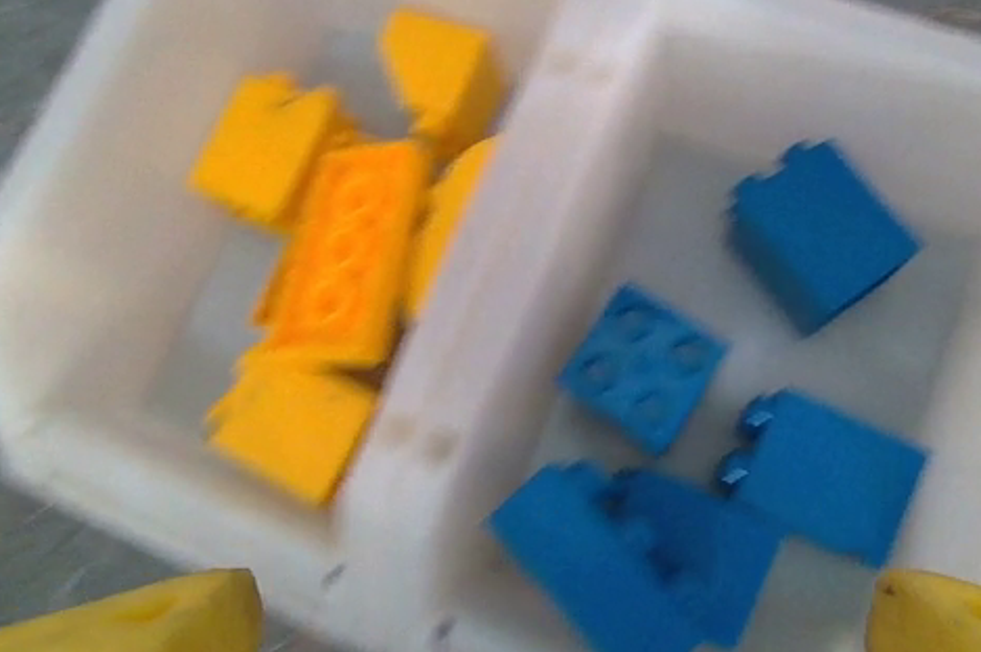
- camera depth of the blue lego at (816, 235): 21 centimetres.
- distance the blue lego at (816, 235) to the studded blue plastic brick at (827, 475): 6 centimetres.
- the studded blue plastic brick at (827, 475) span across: 4 centimetres.
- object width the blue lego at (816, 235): 4 centimetres.
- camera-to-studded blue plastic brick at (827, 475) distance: 20 centimetres.
